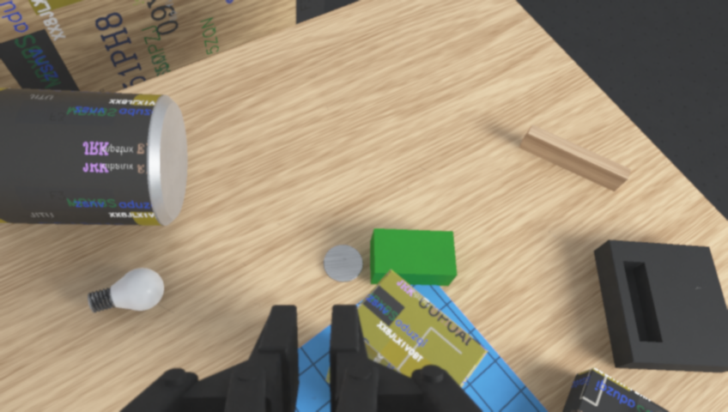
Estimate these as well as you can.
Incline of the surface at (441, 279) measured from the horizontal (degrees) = 90
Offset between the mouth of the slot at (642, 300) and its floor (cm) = 1.3
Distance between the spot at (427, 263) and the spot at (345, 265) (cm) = 5.0
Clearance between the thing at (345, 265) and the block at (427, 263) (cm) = 0.5
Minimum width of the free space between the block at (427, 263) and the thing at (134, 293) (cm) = 11.8
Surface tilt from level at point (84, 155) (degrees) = 29
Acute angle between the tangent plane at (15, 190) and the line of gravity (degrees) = 31
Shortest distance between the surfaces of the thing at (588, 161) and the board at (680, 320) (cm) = 4.6
